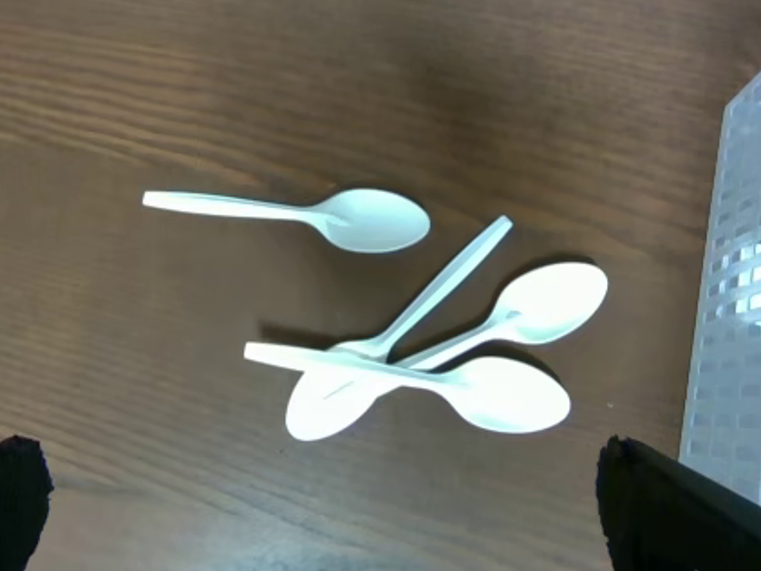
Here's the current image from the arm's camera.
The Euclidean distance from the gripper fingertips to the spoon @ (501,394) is 23.6 cm.
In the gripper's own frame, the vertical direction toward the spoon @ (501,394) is down.
